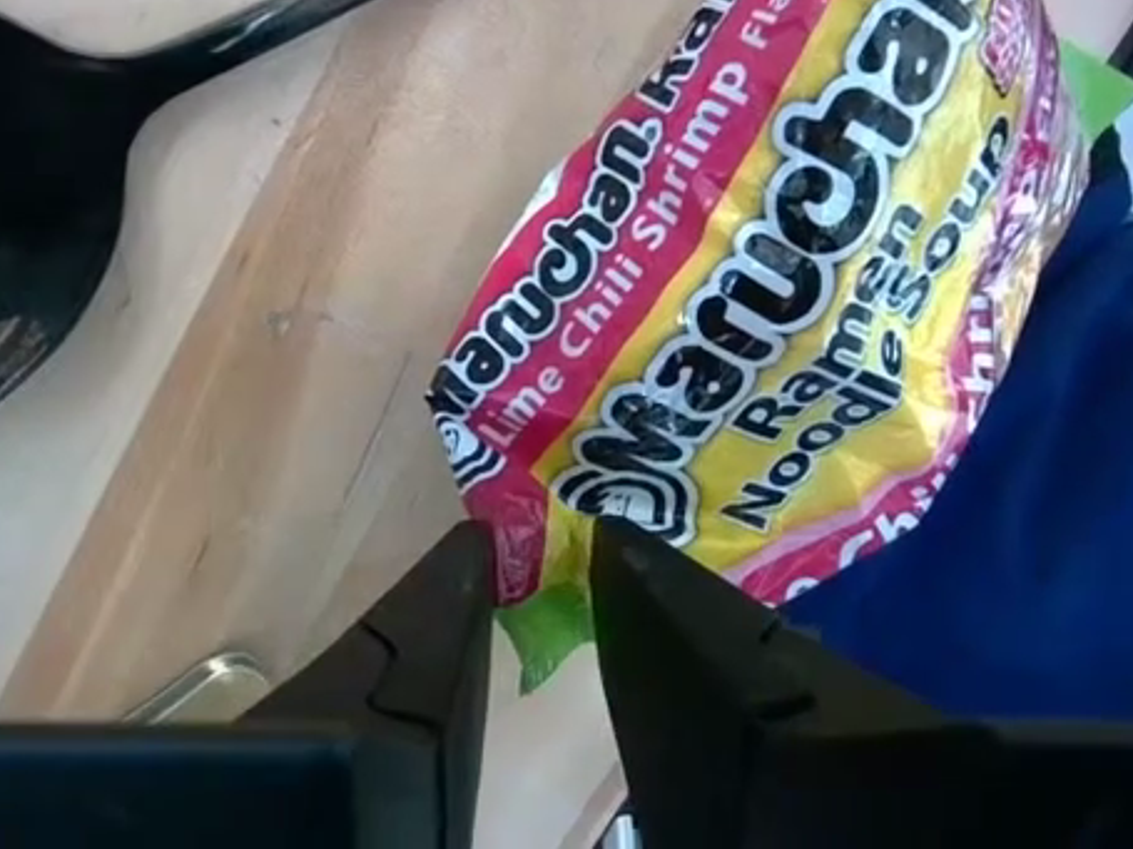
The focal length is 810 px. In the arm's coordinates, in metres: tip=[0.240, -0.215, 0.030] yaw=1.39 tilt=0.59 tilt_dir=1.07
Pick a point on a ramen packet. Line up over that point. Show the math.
Ramen packet: pixel (800, 302)
Spot straight below the gripper: (544, 548)
Offset right in the image: about 0.027 m
Offset up in the image: about 0.033 m
Image right, in the arm's axes = (cos(yaw), sin(yaw)) = (cos(1.39), sin(1.39)) = (0.180, 0.984)
Image up, in the arm's axes = (-sin(yaw), cos(yaw)) = (-0.984, 0.180)
Move = offset right * image right + offset up * image up = 0.027 * (0.180, 0.984) + 0.033 * (-0.984, 0.180) = (-0.028, 0.033) m
Goal = tip + move = (0.240, -0.215) + (-0.028, 0.033) = (0.212, -0.182) m
Length of the move = sqrt((-0.028)^2 + 0.033^2) = 0.043 m
Lined up before the move (within 0.02 m)? 0.043 >= 0.02, so no
